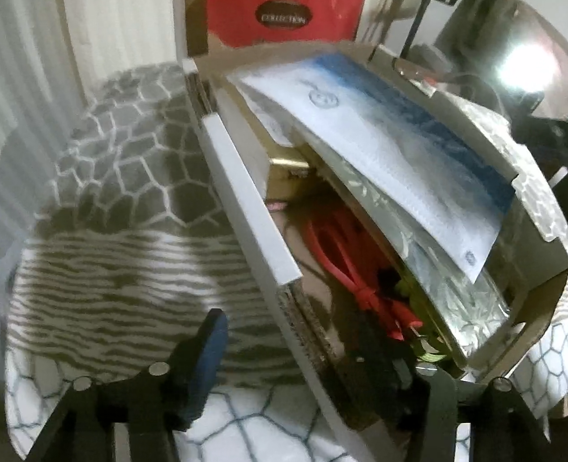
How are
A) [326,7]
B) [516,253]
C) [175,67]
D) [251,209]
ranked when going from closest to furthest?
[251,209]
[516,253]
[175,67]
[326,7]

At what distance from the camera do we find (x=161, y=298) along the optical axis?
0.461 feet

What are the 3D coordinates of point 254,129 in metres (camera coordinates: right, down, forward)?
(-0.015, -0.052, 0.135)

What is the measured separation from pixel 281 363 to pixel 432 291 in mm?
82

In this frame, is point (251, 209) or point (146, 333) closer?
point (251, 209)

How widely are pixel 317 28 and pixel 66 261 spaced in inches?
24.19

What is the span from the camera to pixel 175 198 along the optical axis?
173 millimetres

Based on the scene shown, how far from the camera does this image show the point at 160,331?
0.13m

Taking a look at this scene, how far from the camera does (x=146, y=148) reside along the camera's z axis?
194mm

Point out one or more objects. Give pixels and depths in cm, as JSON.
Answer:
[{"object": "white wall", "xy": [249, 198], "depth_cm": 10.2}, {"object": "silver foil pack", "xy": [441, 278], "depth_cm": 10.7}, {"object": "grey patterned mat", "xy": [123, 171], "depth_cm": 18.2}]

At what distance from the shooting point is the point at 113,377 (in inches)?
4.49

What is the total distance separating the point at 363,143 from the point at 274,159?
0.05m

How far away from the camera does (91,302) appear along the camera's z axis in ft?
0.44

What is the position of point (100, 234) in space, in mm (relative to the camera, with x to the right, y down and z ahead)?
(-122, 1, 156)

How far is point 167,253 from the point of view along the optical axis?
15.4cm

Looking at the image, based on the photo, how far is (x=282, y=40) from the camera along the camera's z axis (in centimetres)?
51.1

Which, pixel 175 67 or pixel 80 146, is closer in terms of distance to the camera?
pixel 80 146

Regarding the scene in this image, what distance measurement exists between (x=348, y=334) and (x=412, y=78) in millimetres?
199
